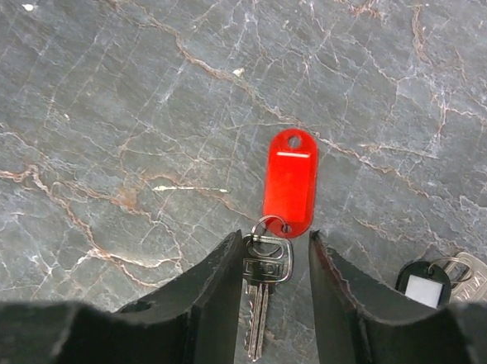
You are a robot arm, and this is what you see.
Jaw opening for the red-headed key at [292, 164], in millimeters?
about 22 millimeters
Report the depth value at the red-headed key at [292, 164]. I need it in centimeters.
about 15.7 centimeters
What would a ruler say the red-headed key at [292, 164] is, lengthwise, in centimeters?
about 4.9 centimeters
